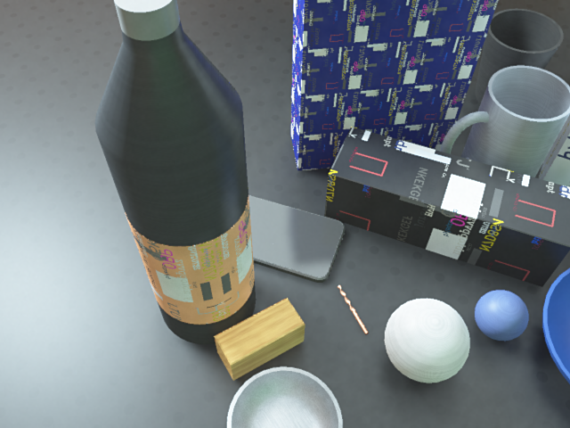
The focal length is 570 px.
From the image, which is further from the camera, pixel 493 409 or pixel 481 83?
pixel 481 83

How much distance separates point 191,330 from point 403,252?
0.219 m

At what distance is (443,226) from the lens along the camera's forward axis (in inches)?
20.65

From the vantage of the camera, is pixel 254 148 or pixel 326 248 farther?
pixel 254 148

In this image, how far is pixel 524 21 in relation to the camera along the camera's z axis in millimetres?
649

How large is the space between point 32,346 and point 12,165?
0.743 ft

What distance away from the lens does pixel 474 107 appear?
681mm

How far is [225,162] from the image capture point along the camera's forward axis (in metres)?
0.333

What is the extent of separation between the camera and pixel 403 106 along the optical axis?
56.4 centimetres

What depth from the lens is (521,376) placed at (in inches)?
19.10

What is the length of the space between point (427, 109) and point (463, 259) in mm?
151

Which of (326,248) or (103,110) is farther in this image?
(326,248)

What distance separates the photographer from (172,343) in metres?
0.499

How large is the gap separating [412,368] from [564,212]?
0.197 m

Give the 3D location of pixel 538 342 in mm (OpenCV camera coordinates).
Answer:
(220, 112, 504)

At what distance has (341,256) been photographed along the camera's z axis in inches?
21.85

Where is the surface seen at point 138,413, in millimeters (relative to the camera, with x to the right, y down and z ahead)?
(-120, 163, 462)
